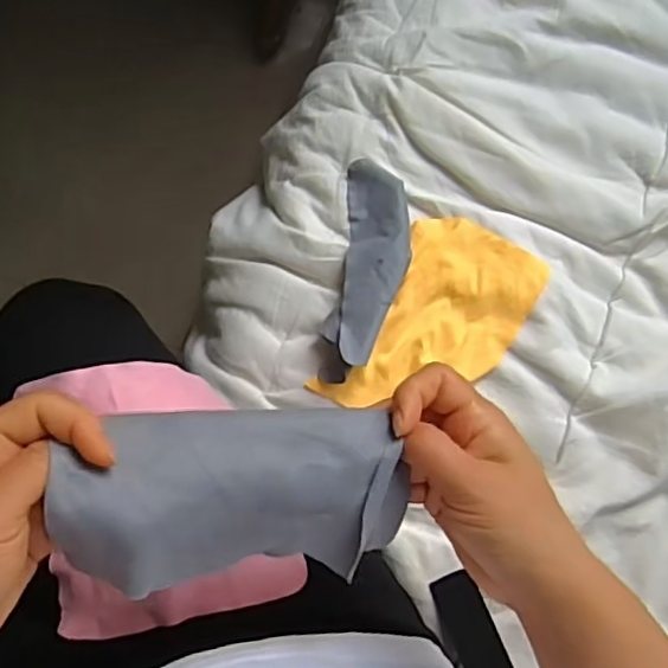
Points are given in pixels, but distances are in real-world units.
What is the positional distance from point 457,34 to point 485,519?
0.370 m

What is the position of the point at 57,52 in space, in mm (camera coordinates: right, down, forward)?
(-409, -416, 1011)

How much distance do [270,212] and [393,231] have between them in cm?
10.4

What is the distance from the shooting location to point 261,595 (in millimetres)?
397

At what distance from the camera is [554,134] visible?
51.5cm

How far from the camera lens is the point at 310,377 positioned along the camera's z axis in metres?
0.500

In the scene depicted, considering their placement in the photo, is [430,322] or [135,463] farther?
[430,322]

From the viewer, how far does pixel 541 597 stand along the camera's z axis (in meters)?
0.301

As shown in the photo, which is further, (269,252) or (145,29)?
(145,29)

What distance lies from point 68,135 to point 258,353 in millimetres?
695

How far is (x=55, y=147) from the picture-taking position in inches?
40.62

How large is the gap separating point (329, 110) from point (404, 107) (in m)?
0.058

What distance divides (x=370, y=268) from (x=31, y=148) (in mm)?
768

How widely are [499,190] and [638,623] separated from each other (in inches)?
12.57

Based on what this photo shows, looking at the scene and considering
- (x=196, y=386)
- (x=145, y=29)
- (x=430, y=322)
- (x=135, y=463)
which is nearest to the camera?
(x=135, y=463)

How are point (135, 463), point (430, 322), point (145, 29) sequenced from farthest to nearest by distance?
point (145, 29) > point (430, 322) > point (135, 463)

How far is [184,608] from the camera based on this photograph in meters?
0.384

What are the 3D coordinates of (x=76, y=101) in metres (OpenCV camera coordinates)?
(-0.386, -0.349, 1.024)

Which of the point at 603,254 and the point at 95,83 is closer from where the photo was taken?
the point at 603,254

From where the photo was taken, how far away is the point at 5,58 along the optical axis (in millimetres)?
1020

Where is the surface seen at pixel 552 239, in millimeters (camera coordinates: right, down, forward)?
(165, -71, 514)

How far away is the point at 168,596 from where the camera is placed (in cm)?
38.6

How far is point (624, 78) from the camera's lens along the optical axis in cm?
52.0
